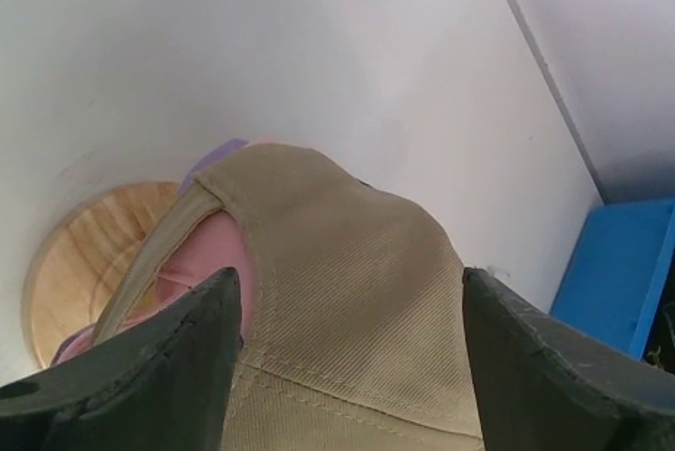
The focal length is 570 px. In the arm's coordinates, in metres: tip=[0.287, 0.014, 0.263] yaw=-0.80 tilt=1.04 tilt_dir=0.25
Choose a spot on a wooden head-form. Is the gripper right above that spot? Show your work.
Wooden head-form: pixel (79, 270)
Where the gripper would land: (277, 269)
Error right in the image ≈ -0.008 m
Error up in the image ≈ -0.019 m
Image right, in the arm's axes = (cos(yaw), sin(yaw)) = (cos(-0.80), sin(-0.80)) = (0.697, -0.717)
Image up, in the arm's axes = (-sin(yaw), cos(yaw)) = (0.717, 0.697)
Move = error right × image right + error up × image up = -0.008 × (0.697, -0.717) + (-0.019) × (0.717, 0.697) = (-0.019, -0.008) m
Target = tip + move = (0.287, 0.014) + (-0.019, -0.008) = (0.268, 0.006) m
Length of the move = √((-0.019)² + (-0.008)²) = 0.021 m
Lined up (within 0.02 m)? 0.021 ≥ 0.02, so no
